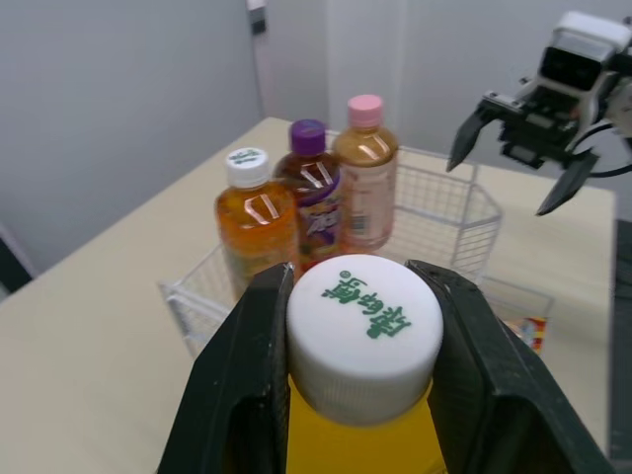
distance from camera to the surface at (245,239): 277 millimeters.
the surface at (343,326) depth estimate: 74 millimeters.
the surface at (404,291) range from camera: 80 millimeters.
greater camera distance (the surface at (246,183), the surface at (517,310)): The surface at (517,310).
